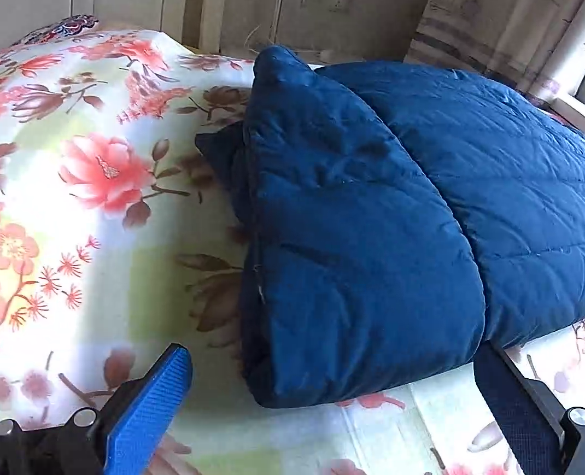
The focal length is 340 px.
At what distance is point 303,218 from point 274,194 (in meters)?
0.017

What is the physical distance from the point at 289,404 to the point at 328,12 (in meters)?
1.215

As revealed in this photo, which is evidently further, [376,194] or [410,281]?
[376,194]

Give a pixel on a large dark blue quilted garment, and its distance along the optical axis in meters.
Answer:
(385, 218), 0.122 meters

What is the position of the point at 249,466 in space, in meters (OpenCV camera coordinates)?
(-0.019, 0.087, 0.108)

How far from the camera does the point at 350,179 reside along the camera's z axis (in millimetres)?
137

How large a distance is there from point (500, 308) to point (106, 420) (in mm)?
139

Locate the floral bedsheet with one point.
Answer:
[30,218]

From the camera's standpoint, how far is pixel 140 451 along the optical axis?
73 mm

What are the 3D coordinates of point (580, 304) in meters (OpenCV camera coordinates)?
(0.149, 0.034, 0.127)

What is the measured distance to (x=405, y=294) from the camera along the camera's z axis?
106mm

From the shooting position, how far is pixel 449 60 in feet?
2.769

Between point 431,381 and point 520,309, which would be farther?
point 431,381

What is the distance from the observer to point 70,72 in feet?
0.804

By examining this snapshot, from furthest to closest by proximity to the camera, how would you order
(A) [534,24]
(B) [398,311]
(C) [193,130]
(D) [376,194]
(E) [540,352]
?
(A) [534,24] > (C) [193,130] > (E) [540,352] > (D) [376,194] > (B) [398,311]

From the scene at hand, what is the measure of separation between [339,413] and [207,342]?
0.214 ft

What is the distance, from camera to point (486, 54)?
0.737 metres

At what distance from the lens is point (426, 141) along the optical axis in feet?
0.537

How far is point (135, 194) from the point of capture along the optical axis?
0.204 m
